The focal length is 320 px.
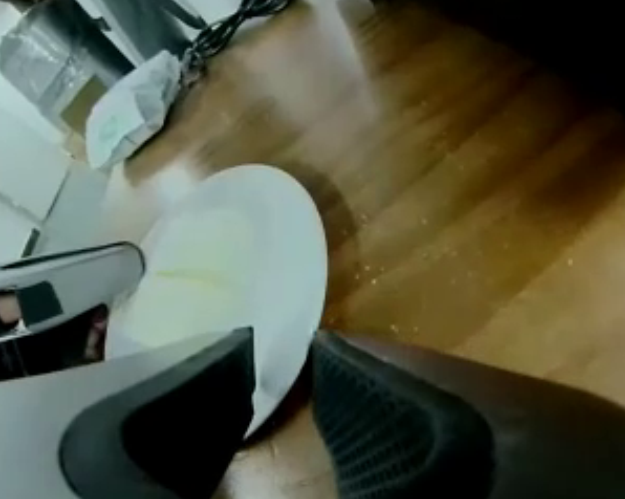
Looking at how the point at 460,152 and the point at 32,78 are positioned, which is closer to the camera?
the point at 460,152

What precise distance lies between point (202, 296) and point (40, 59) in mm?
2333

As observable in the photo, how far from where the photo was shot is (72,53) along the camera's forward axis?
1.40 meters

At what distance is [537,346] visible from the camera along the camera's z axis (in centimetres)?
8.7

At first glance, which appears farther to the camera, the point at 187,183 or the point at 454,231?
the point at 187,183

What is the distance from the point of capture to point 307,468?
105 mm

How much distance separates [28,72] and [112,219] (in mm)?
2215

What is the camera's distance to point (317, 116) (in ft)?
0.61

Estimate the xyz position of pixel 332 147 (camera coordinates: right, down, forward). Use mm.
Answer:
(12, -55, 167)

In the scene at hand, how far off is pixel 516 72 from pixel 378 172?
0.273ft

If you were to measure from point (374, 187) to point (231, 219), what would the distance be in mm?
75

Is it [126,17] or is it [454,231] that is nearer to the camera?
[454,231]

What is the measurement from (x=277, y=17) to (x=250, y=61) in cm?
9.1

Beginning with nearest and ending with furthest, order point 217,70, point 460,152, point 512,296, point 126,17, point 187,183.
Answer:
1. point 512,296
2. point 460,152
3. point 187,183
4. point 217,70
5. point 126,17

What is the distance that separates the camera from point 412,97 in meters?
0.15

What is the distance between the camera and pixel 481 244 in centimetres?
10.8

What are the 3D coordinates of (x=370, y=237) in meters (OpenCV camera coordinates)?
(0.024, -0.004, 0.133)

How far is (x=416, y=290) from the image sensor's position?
0.11 m

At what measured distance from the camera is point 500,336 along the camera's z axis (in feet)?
0.31

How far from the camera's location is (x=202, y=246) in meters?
0.17

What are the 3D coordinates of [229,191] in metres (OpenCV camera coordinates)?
(-0.045, -0.031, 0.167)

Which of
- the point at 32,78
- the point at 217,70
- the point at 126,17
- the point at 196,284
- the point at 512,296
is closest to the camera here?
the point at 512,296

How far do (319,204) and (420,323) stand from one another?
74 millimetres
